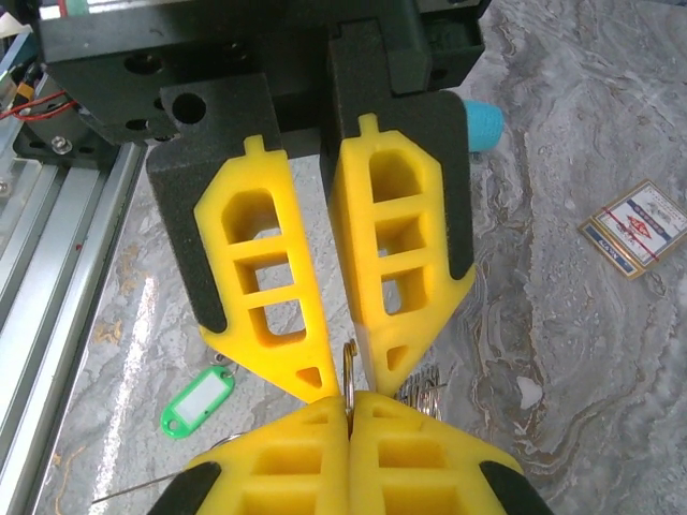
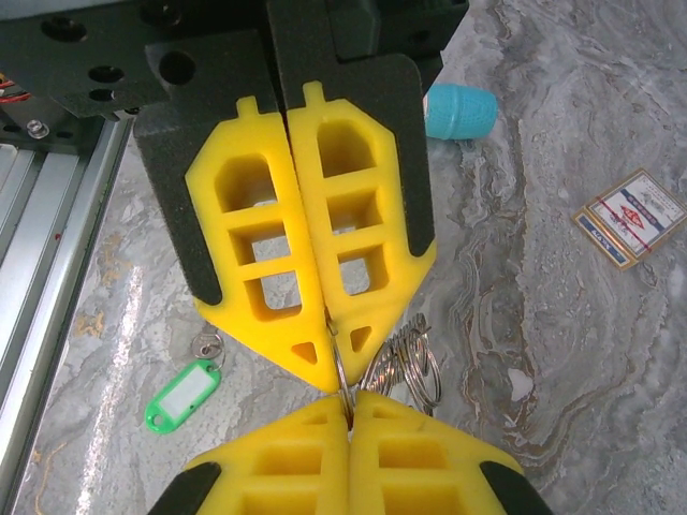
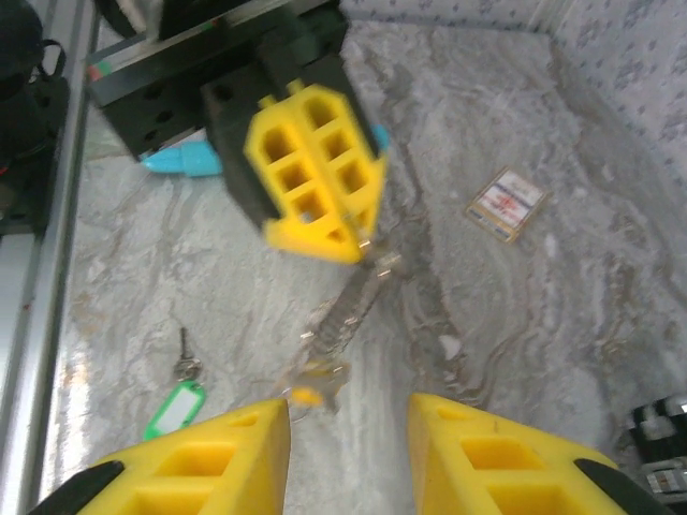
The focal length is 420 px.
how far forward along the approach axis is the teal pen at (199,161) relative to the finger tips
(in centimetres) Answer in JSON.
{"answer_cm": 31.4}
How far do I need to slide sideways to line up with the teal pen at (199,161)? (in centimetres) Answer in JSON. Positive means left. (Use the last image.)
{"left_cm": 13.3}
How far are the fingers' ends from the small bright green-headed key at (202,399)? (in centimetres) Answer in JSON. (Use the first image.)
{"answer_cm": 18.8}
